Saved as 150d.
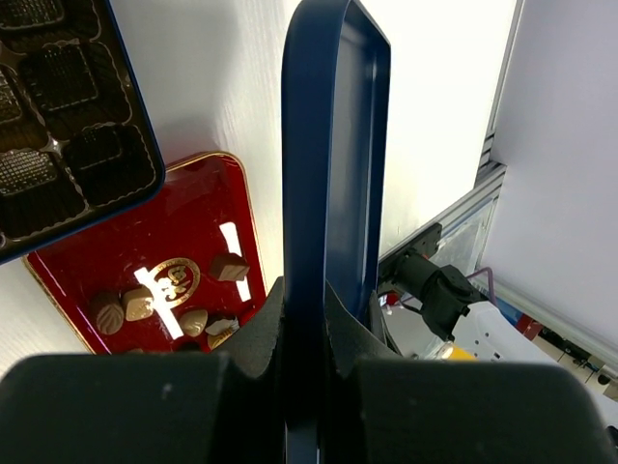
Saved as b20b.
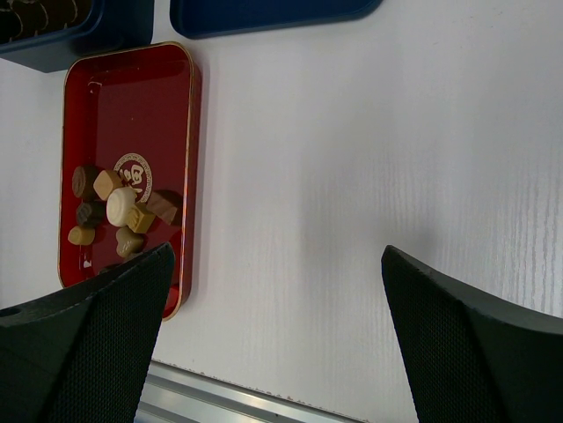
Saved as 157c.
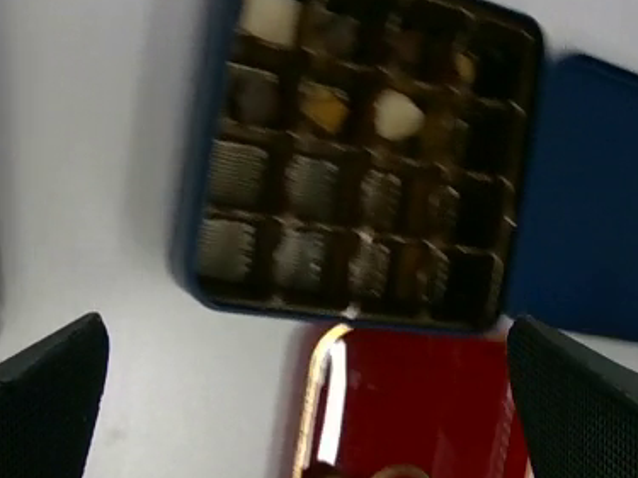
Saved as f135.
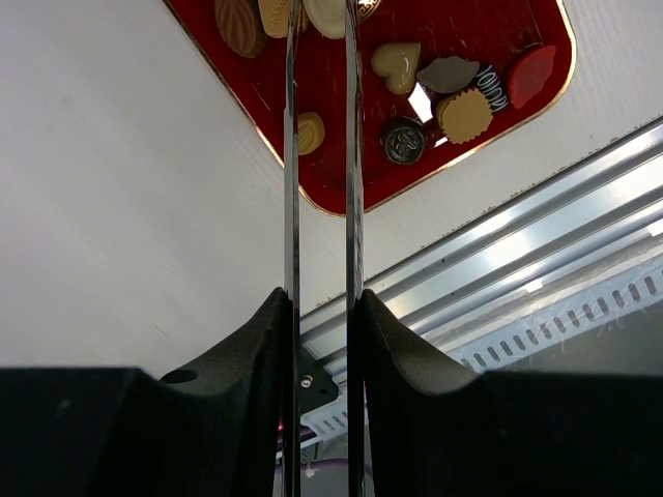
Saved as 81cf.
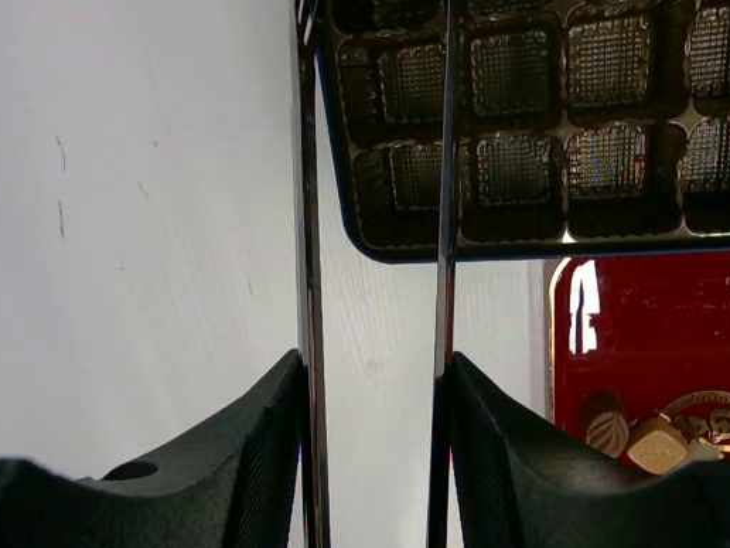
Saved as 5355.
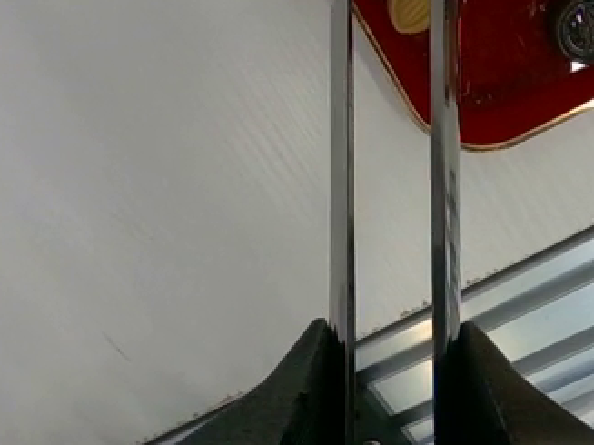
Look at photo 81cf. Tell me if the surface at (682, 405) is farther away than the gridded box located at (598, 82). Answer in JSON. {"result": true}
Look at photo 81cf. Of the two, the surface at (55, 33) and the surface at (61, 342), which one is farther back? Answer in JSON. {"result": "surface at (61, 342)"}
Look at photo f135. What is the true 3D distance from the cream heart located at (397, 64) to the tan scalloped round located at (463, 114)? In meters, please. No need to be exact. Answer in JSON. {"result_m": 0.05}
